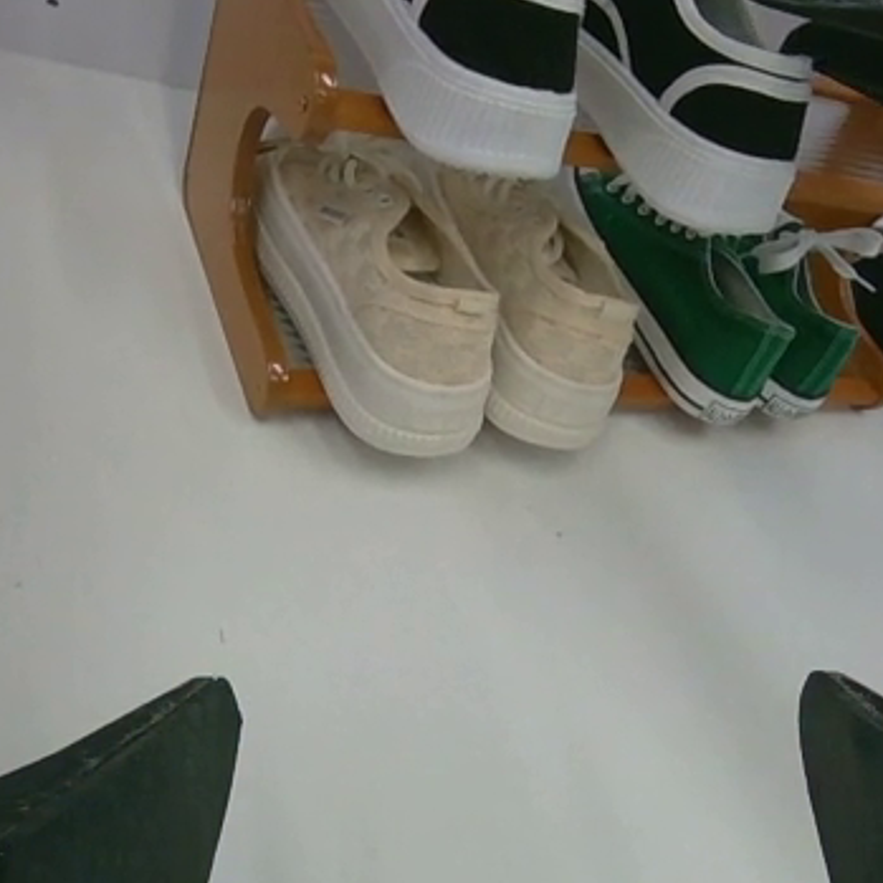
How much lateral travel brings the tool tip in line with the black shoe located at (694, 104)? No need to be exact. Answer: 8 centimetres to the right
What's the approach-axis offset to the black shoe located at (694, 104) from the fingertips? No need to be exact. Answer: 37 centimetres
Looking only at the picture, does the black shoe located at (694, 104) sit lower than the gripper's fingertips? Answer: no
